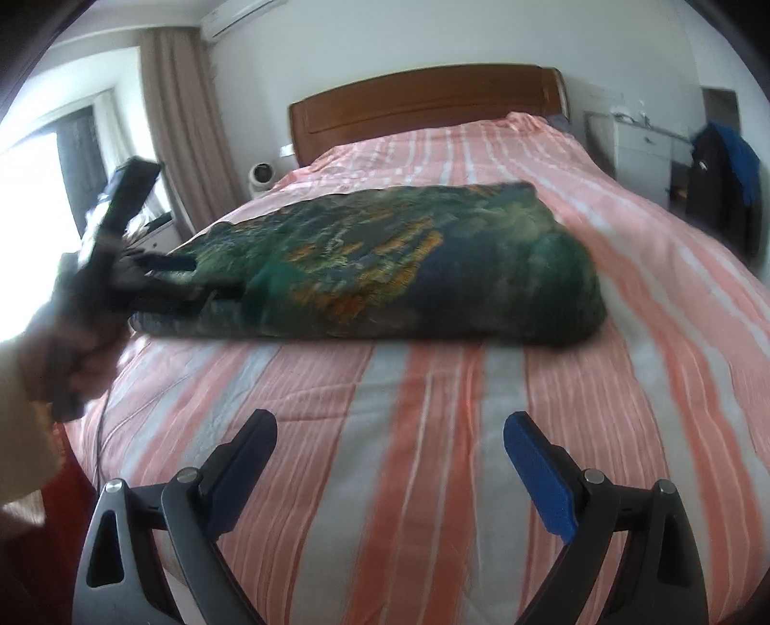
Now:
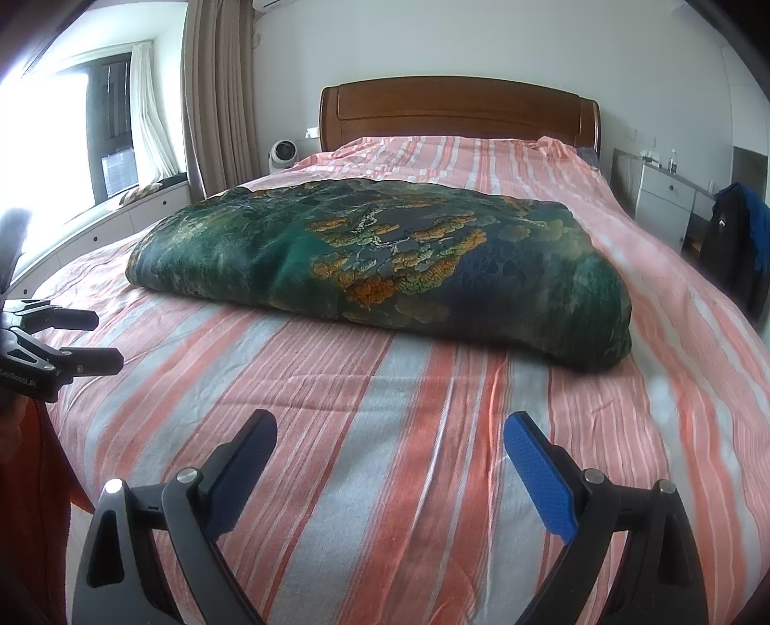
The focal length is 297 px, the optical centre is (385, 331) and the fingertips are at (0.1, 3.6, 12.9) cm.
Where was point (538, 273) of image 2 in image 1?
[494, 264]
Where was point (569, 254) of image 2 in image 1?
[525, 237]
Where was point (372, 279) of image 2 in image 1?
[343, 297]
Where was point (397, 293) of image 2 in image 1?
[368, 305]
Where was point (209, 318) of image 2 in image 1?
[212, 353]
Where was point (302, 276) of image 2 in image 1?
[285, 304]
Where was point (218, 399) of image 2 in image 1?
[229, 424]
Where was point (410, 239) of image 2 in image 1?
[372, 254]
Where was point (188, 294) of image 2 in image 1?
[190, 335]
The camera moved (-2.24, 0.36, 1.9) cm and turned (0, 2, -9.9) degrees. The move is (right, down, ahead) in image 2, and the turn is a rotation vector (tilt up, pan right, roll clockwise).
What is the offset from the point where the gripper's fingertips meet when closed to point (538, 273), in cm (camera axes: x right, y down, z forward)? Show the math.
Same point in image 1: (494, 264)
Lens distortion: too large to triangulate
Depth by eye ≈ 16.7 cm
Right of the camera ≈ 9.6 cm
Down from the camera ≈ -3.6 cm
Offset = (right, down, depth) − fingertips = (9.6, -3.6, 16.7) − (0.1, 3.6, 12.9) = (9.5, -7.2, 3.8) cm
Between the fingers? no
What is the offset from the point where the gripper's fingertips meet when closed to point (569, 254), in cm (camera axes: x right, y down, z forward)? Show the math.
Same point in image 1: (525, 237)
Lens distortion: too large to triangulate
Depth by eye ≈ 17.0 cm
Right of the camera ≈ 12.5 cm
Down from the camera ≈ -5.3 cm
Offset = (right, down, depth) − fingertips = (12.5, -5.3, 17.0) − (0.1, 3.6, 12.9) = (12.4, -8.9, 4.1) cm
Between the fingers? no
